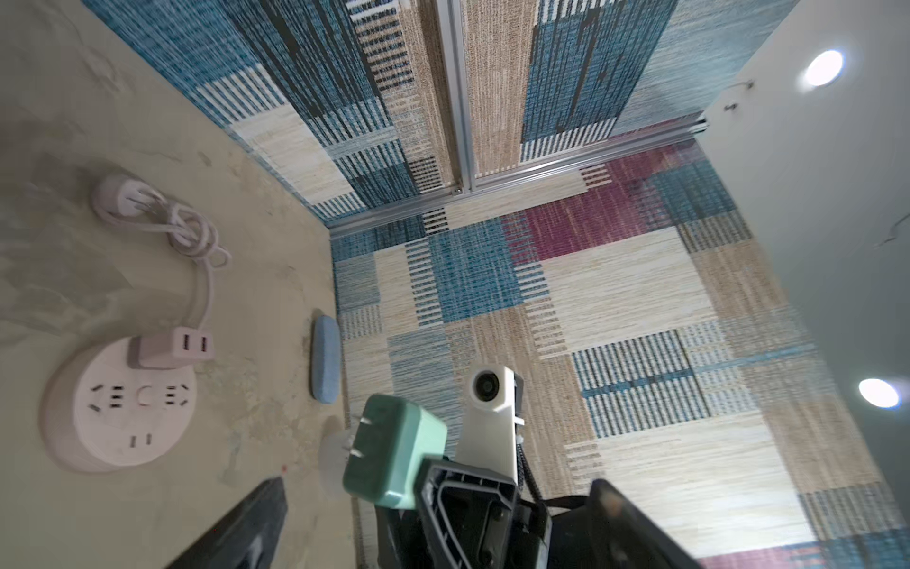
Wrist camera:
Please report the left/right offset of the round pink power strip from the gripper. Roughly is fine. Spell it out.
left by twenty-five centimetres

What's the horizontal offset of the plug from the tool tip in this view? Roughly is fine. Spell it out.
left by two centimetres

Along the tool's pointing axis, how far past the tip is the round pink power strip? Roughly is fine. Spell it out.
thirteen centimetres

